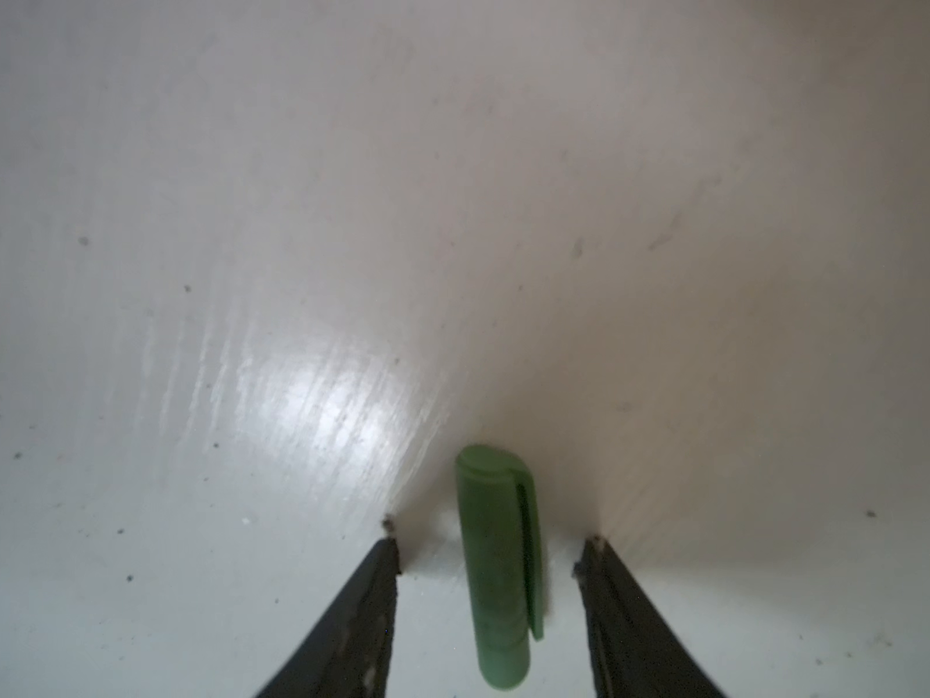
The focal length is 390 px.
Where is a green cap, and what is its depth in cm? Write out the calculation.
Pixel: (497, 562)
Edge pixels: (466, 570), (543, 561)
Span in pixels = sqrt((543 - 466)**2 + (570 - 561)**2) = 78 px
Real span ~ 1.8 cm
Distance from the camera = focal length * real span / span in pixels = 390 * 1.8 / 78 = 9.0 cm
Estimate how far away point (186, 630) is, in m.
0.107
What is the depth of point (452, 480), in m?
0.092
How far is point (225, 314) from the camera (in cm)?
7.9
